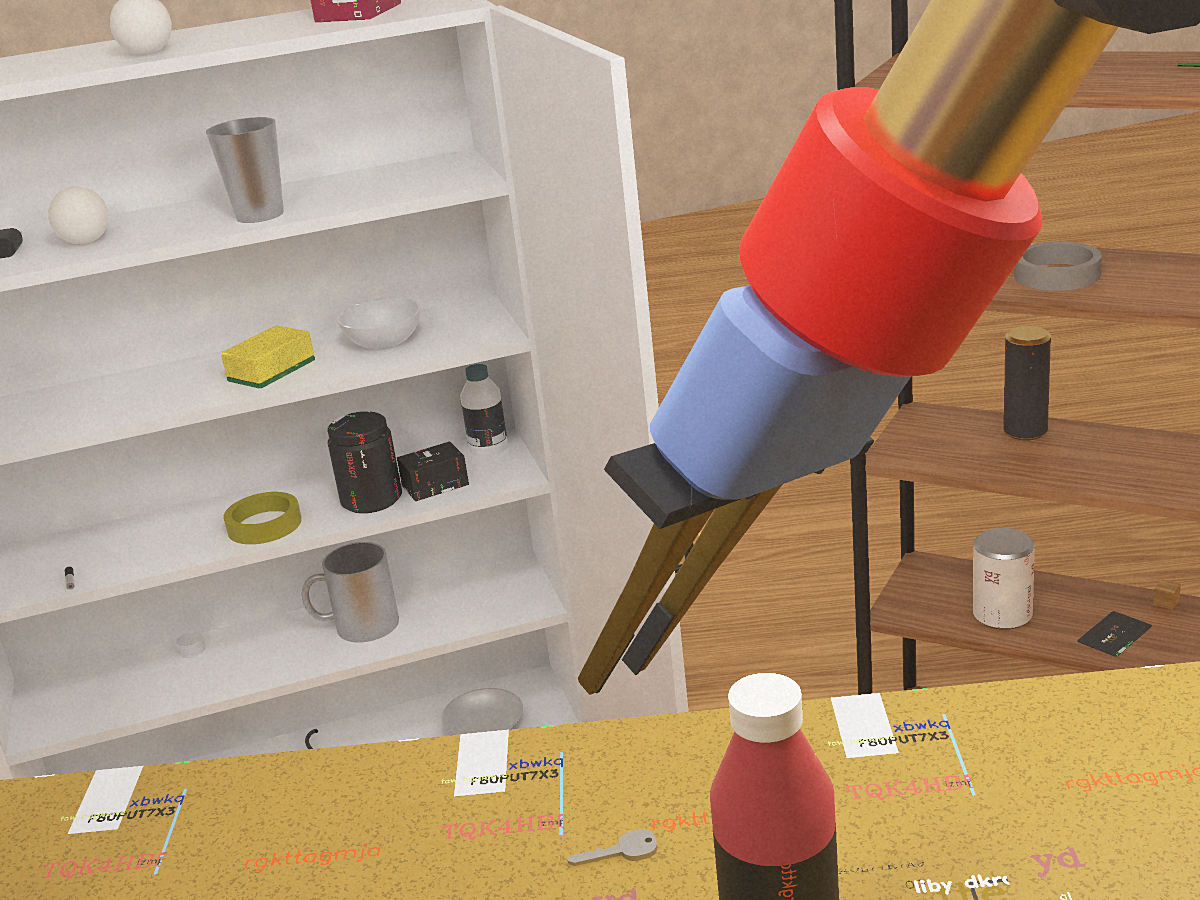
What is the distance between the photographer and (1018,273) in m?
1.660

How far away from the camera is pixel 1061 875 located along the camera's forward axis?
28.71 inches

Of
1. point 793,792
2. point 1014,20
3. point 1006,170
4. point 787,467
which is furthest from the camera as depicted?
point 793,792

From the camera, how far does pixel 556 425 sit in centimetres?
186.5

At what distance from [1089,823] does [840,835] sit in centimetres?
12.8

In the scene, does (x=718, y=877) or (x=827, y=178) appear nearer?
(x=827, y=178)

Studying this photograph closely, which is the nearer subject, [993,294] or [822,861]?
[993,294]

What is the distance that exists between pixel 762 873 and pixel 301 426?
149.1 cm

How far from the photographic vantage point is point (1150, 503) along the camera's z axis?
1.648m

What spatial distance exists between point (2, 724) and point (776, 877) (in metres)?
1.551

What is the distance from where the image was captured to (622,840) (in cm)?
78.1

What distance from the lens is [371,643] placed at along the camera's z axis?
2.024m

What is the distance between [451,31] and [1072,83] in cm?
160.7

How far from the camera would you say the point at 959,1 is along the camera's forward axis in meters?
0.337

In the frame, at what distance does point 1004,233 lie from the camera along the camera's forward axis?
1.158ft

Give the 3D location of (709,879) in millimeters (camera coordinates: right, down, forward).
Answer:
(56, 220, 753)

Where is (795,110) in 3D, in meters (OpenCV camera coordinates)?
(0.568, -0.986, 4.265)
